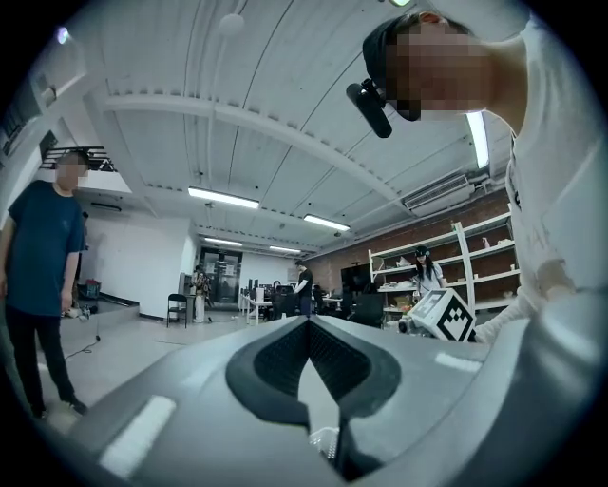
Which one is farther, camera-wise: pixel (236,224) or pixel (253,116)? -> pixel (236,224)
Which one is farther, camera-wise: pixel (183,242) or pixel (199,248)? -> pixel (199,248)
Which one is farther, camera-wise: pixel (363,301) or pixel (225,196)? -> pixel (363,301)
